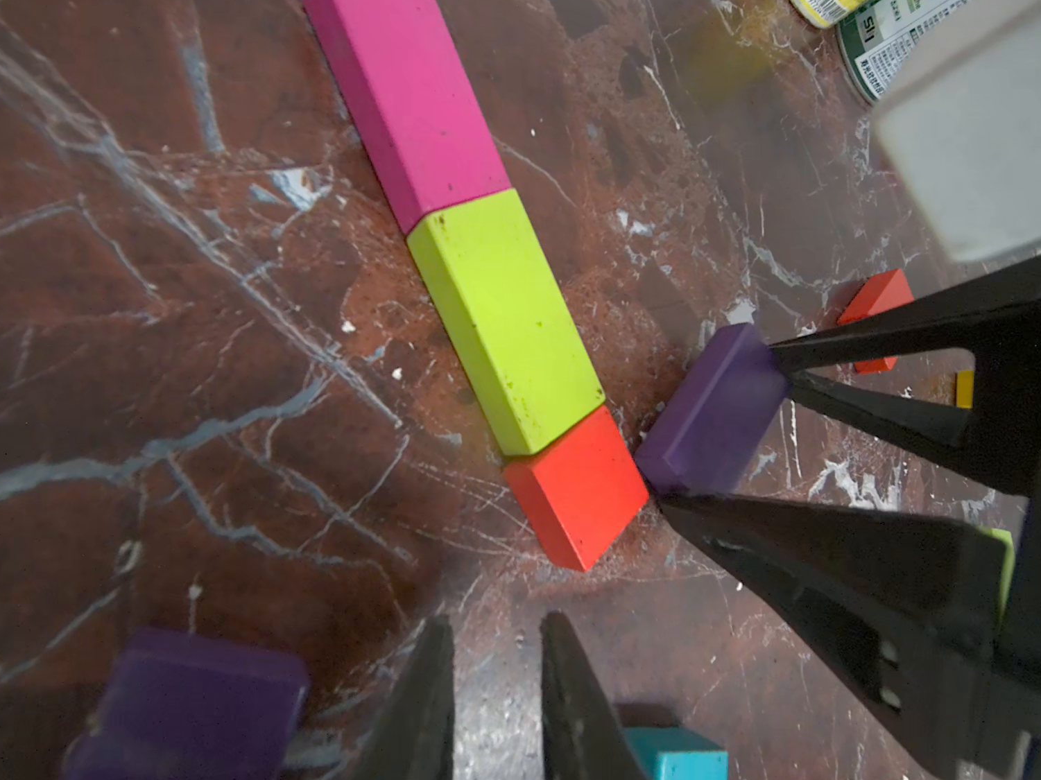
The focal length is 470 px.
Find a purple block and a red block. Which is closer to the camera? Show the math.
Purple block: pixel (710, 411), depth ~ 14.6 cm
Red block: pixel (580, 491), depth ~ 12.0 cm
Comparison: 12.0 < 14.6
Answer: red block
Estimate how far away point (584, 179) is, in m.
0.159
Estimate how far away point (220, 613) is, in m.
0.090
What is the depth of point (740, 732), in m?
0.158
